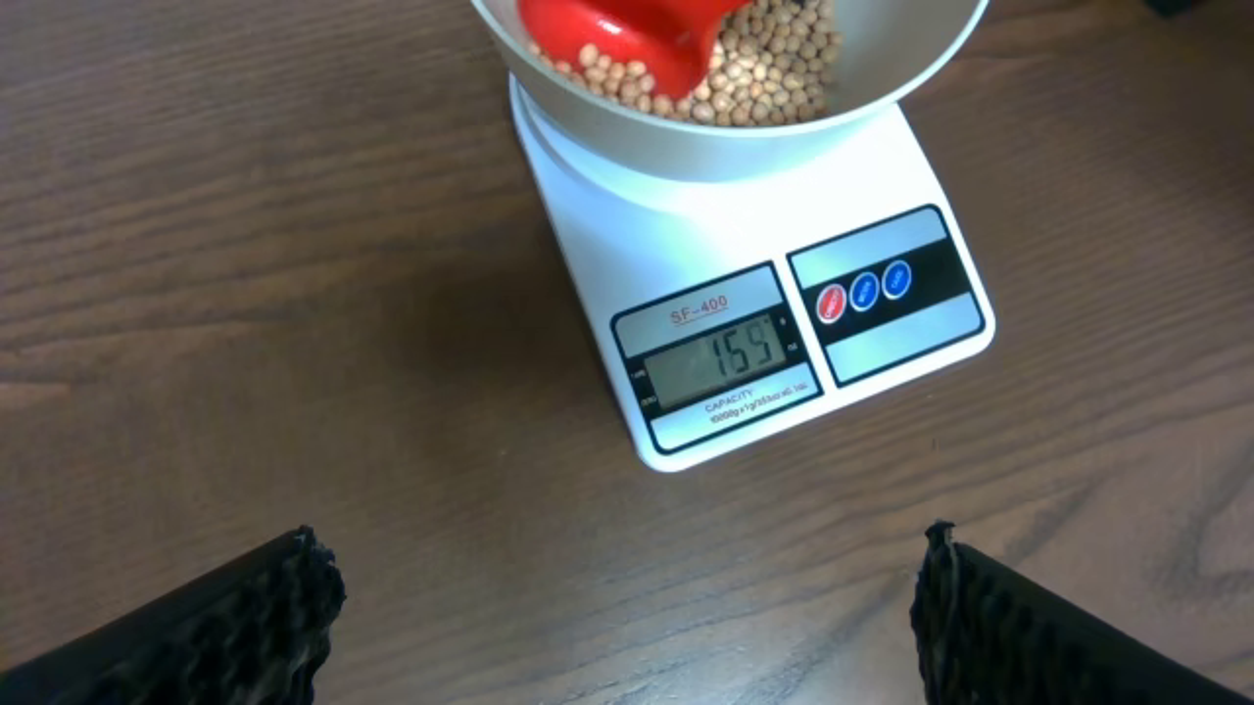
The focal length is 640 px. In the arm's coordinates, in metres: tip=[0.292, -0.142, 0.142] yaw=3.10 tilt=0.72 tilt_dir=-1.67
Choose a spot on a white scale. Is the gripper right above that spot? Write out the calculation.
White scale: pixel (780, 290)
Going straight down, the gripper lands at: (607, 546)
Error right in the image ≈ 0.063 m
Error up in the image ≈ 0.096 m
Image right, in the arm's axes = (cos(yaw), sin(yaw)) = (cos(3.10), sin(3.10)) = (-0.999, 0.042)
Image up, in the arm's axes = (-sin(yaw), cos(yaw)) = (-0.042, -0.999)
Move = error right × image right + error up × image up = 0.063 × (-0.999, 0.042) + 0.096 × (-0.042, -0.999) = (-0.067, -0.093) m
Target = tip + move = (0.292, -0.142) + (-0.067, -0.093) = (0.225, -0.235) m
Length of the move = √((-0.067)² + (-0.093)²) = 0.115 m
Lined up (within 0.02 m)? 0.115 ≥ 0.02, so no
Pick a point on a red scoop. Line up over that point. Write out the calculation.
Red scoop: pixel (659, 32)
Going straight down, the gripper lands at: (607, 546)
Error right in the image ≈ 0.013 m
Error up in the image ≈ 0.179 m
Image right, in the arm's axes = (cos(yaw), sin(yaw)) = (cos(3.10), sin(3.10)) = (-0.999, 0.042)
Image up, in the arm's axes = (-sin(yaw), cos(yaw)) = (-0.042, -0.999)
Move = error right × image right + error up × image up = 0.013 × (-0.999, 0.042) + 0.179 × (-0.042, -0.999) = (-0.021, -0.178) m
Target = tip + move = (0.292, -0.142) + (-0.021, -0.178) = (0.271, -0.320) m
Length of the move = √((-0.021)² + (-0.178)²) = 0.179 m
Lined up before the move (within 0.02 m)? 0.179 ≥ 0.02, so no
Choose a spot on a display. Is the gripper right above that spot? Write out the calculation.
Display: pixel (737, 351)
Going straight down, the gripper lands at: (607, 546)
Error right in the image ≈ 0.047 m
Error up in the image ≈ 0.072 m
Image right, in the arm's axes = (cos(yaw), sin(yaw)) = (cos(3.10), sin(3.10)) = (-0.999, 0.042)
Image up, in the arm's axes = (-sin(yaw), cos(yaw)) = (-0.042, -0.999)
Move = error right × image right + error up × image up = 0.047 × (-0.999, 0.042) + 0.072 × (-0.042, -0.999) = (-0.050, -0.070) m
Target = tip + move = (0.292, -0.142) + (-0.050, -0.070) = (0.242, -0.212) m
Length of the move = √((-0.050)² + (-0.070)²) = 0.086 m
Lined up (within 0.02 m)? 0.086 ≥ 0.02, so no
